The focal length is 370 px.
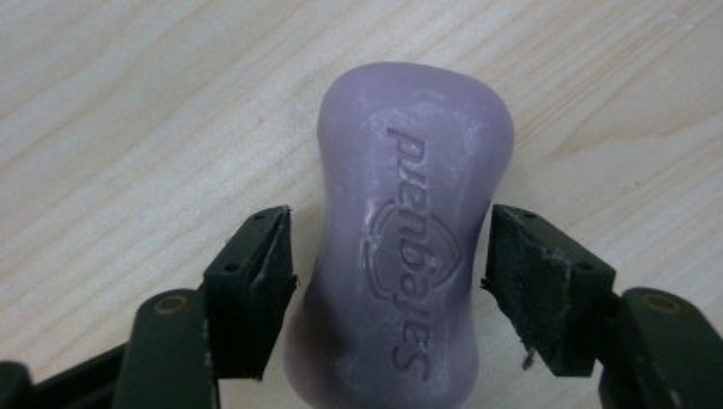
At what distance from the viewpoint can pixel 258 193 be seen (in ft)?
0.377

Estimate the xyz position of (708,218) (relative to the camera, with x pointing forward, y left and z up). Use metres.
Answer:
(0.124, -0.117, -0.005)

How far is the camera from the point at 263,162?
115 millimetres

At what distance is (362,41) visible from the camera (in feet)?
0.380

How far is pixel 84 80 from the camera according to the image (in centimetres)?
11.1

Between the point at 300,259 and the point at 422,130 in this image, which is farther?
the point at 300,259

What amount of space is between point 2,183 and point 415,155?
12.4 centimetres

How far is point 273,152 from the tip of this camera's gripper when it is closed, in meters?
0.044

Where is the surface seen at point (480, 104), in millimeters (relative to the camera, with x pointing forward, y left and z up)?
(77, -24, 21)

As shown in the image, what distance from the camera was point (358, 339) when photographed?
7.5cm

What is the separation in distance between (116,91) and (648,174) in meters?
0.172

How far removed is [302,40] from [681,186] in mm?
133

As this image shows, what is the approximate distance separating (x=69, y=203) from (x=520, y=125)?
143mm

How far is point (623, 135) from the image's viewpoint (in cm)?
12.1

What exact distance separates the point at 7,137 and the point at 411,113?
4.80 inches

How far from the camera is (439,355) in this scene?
78 millimetres

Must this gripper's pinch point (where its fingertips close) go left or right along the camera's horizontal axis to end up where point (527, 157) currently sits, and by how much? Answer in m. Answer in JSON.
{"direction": "right", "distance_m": 0.044}

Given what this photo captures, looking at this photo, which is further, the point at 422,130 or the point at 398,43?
the point at 398,43

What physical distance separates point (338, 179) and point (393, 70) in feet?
0.086

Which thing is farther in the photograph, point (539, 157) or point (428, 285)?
point (539, 157)

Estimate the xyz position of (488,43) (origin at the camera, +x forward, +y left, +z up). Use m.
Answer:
(0.118, -0.041, 0.052)

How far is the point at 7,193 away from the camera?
0.364 feet

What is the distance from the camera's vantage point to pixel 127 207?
4.44 inches

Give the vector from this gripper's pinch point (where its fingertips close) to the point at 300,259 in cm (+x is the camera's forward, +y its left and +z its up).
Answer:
(0.0, 2.8, -0.9)

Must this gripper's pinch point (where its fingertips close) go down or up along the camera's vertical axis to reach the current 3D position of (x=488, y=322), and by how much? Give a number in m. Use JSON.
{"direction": "down", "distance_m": 0.031}
